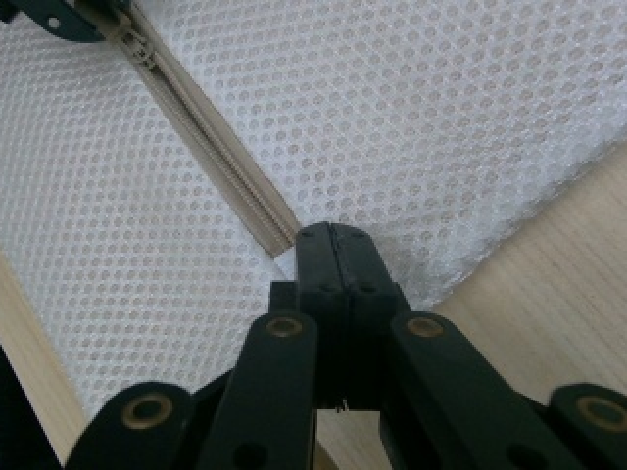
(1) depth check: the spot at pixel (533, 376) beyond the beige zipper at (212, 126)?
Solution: no
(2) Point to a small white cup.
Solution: I don't see any small white cup in this image.
